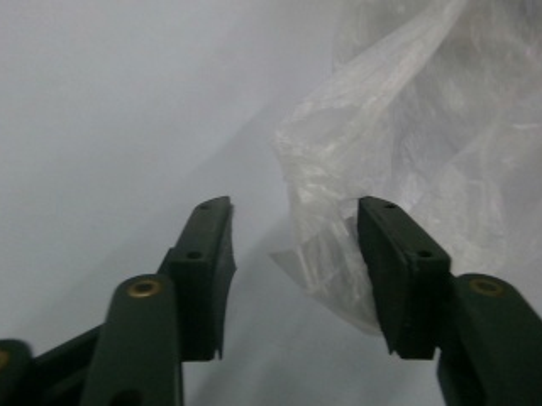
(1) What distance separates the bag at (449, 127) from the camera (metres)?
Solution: 0.172
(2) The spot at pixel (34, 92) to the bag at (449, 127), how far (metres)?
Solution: 0.195
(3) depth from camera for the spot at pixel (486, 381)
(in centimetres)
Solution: 5.3
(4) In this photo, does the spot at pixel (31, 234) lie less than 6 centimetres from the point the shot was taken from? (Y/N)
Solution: N.
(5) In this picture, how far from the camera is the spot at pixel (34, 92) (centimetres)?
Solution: 16.9
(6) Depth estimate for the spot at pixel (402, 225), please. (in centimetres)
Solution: 8.6
